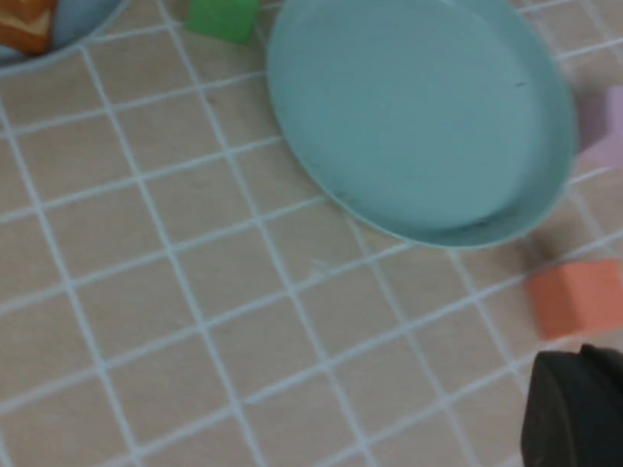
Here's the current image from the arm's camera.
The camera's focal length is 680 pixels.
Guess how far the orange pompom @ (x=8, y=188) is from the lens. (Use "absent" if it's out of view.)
absent
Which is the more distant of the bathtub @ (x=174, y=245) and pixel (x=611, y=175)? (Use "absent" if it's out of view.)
absent
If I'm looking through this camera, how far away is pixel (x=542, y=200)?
16 inches
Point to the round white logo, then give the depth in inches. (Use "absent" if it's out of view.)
absent
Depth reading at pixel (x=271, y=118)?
15 inches
